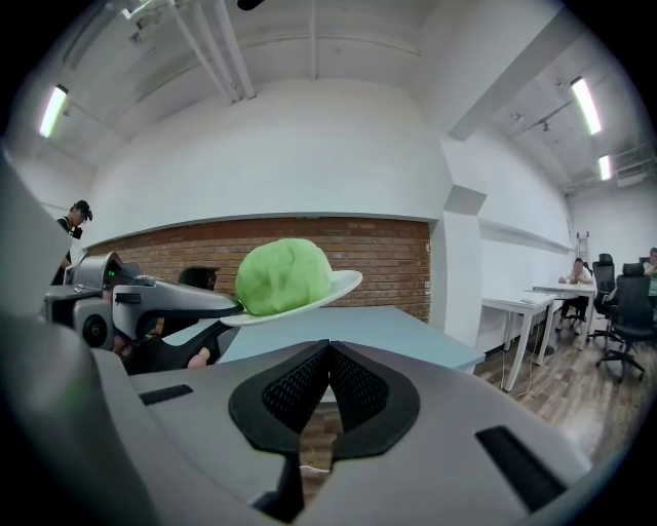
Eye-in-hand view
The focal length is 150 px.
**Question:** Is the spot at (307, 345) more remote from the camera than the spot at (379, 300)? True or false?
**Answer:** false

**Question:** Is the spot at (423, 135) more remote from the camera than the spot at (457, 198)? True or false?
**Answer:** true

**Question:** Is the spot at (287, 387) more remote from the camera than the spot at (402, 218)? True or false?
**Answer:** false

**Question:** Give the depth of the spot at (429, 262) relative to the camera. I need it in centimeters.
**Answer:** 113.3 cm

**Question:** Estimate the distance that separates the spot at (457, 198) and the spot at (402, 218). I need it in centimeters.
**Answer:** 44.4 cm

**Question:** What is the Euclidean distance between the spot at (423, 135) and the spot at (379, 300) in centimeters?
**Answer:** 150.9 cm

